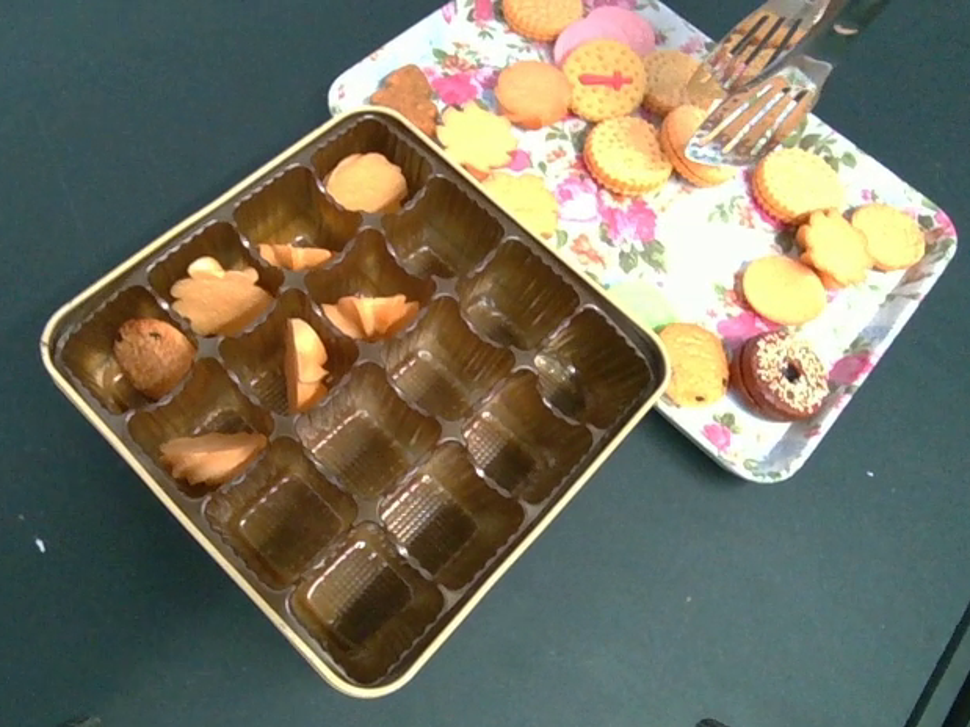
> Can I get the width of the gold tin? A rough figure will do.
approx. 18 centimeters
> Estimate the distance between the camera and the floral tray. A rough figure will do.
approx. 36 centimeters
